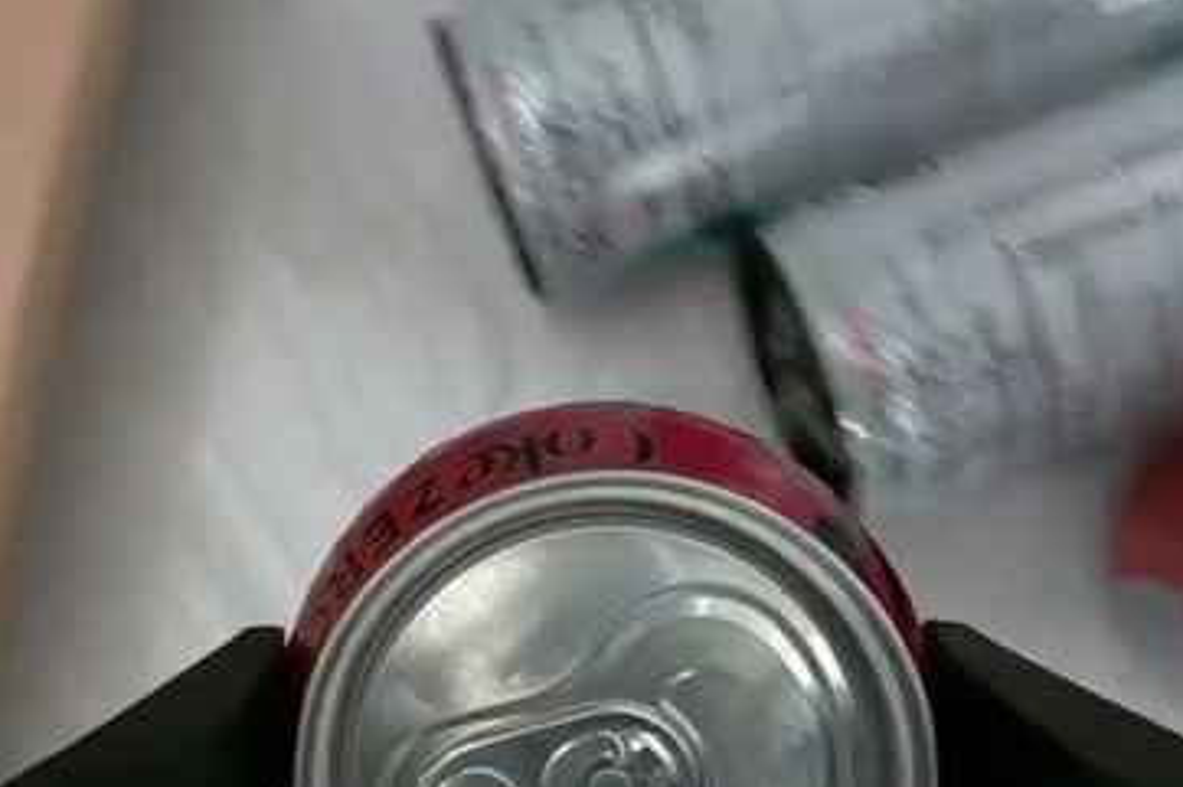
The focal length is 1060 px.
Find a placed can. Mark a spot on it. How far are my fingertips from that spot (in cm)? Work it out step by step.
Where the fingertips would meet: at (575, 674), depth ≈ 11.0 cm
Placed can: at (616, 769), depth ≈ 9.1 cm
Forward = object depth − fingertip depth = 9.1 − 11.0 = -1.9 cm
Right of the fingertips ≈ 0.2 cm
Down from the fingertips ≈ 0.5 cm
Distance = √(forward² + right² + down²) = √((-1.9)² + 0.2² + 0.5²) = 2.0 cm
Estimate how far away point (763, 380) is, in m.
0.21
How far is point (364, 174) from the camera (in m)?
0.23
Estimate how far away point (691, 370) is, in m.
0.22
